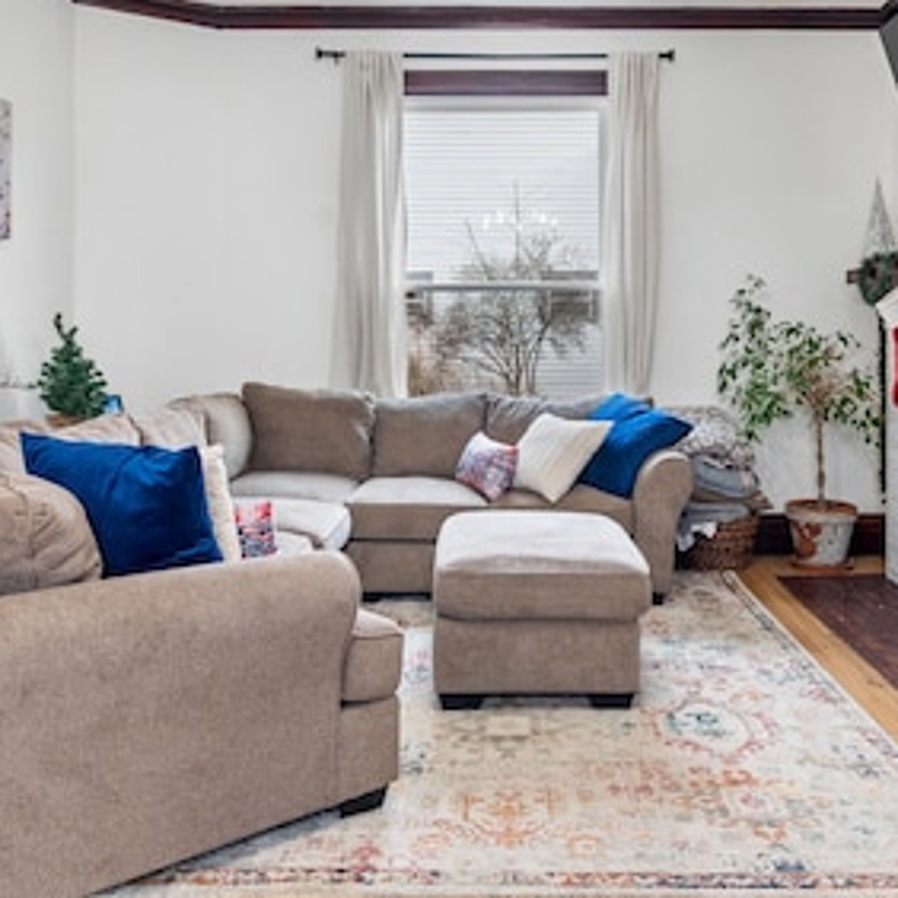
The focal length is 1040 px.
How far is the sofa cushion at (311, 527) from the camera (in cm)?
386.8
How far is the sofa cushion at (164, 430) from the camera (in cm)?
369.3
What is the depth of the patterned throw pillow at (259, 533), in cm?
312.5
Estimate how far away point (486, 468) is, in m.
4.441
